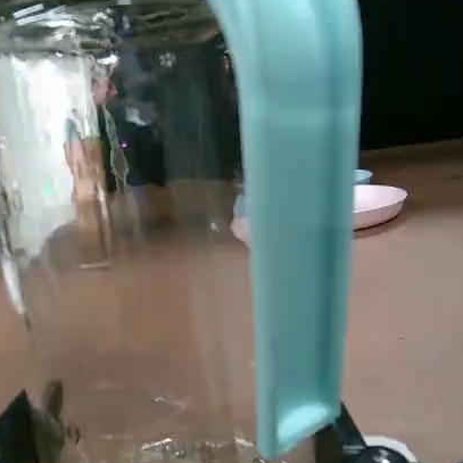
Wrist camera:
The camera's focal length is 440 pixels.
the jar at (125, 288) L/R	left
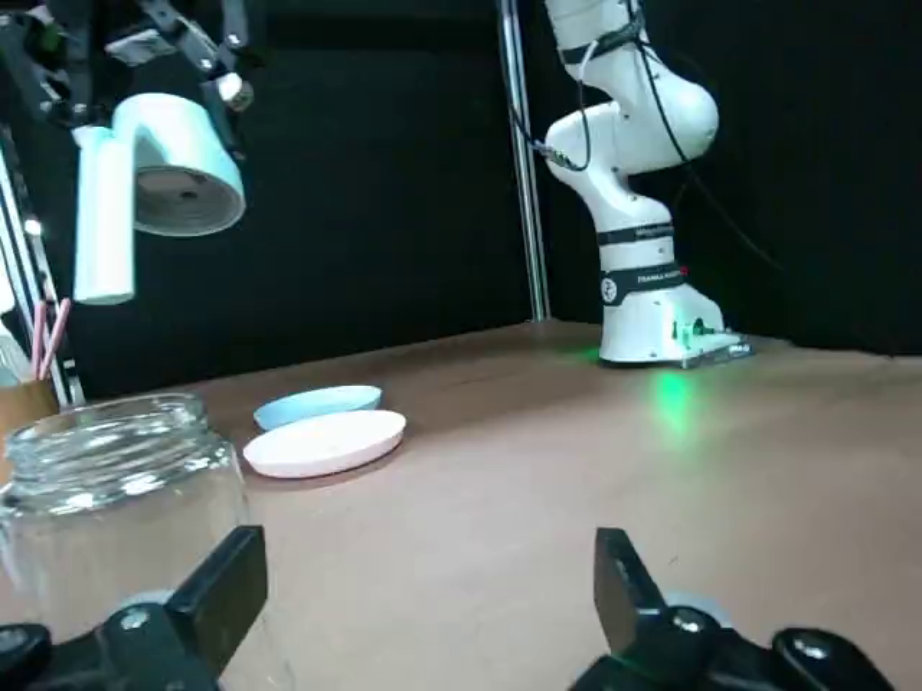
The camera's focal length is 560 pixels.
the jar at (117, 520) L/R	left
